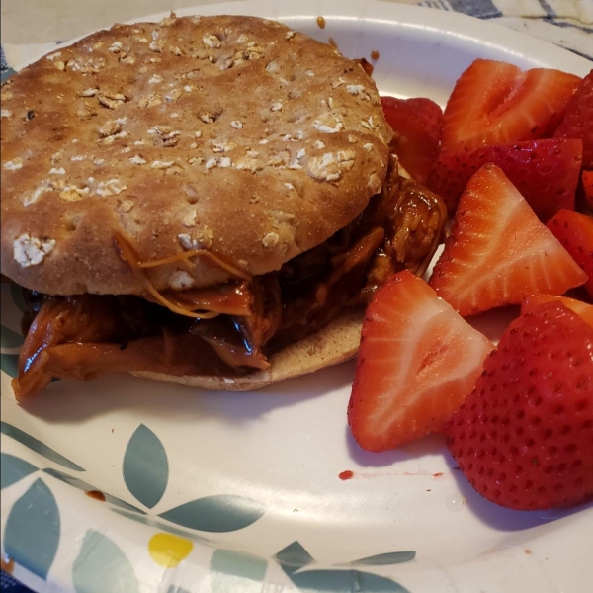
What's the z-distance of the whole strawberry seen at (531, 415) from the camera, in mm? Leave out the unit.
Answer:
193
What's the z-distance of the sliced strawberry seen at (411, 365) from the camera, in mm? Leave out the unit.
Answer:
220
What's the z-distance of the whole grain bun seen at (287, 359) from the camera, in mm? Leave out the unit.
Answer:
231
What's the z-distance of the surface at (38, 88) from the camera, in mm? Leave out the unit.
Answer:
228
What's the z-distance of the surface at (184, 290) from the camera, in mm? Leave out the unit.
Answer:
205
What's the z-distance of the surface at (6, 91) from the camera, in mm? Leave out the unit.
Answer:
227
